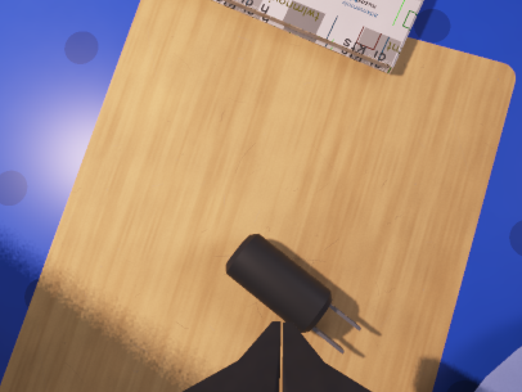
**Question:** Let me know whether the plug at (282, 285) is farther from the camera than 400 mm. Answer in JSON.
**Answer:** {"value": false}

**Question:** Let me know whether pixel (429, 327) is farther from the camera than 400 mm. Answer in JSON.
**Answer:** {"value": false}

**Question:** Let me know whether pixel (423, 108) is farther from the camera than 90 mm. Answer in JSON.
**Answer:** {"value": true}

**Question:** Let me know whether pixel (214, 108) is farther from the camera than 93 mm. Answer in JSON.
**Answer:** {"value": true}

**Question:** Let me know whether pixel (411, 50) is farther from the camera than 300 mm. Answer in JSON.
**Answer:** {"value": false}

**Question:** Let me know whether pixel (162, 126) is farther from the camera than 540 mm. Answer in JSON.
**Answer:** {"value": false}

